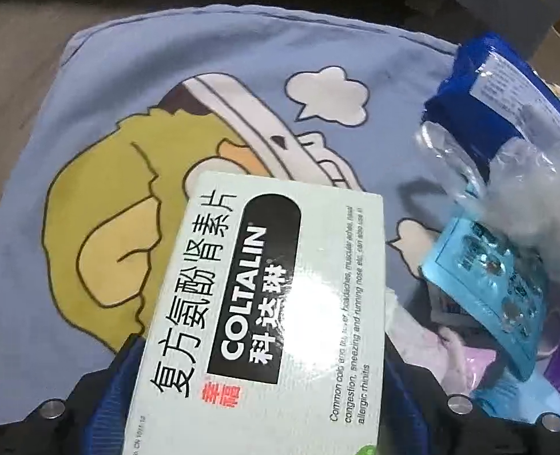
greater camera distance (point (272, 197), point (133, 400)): point (272, 197)
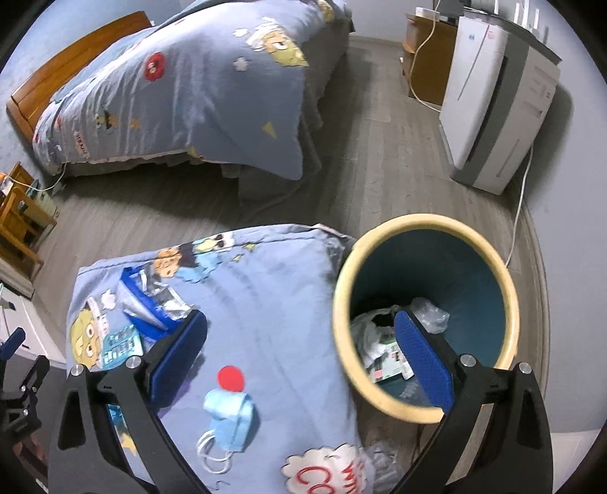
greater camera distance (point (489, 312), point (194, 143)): point (194, 143)
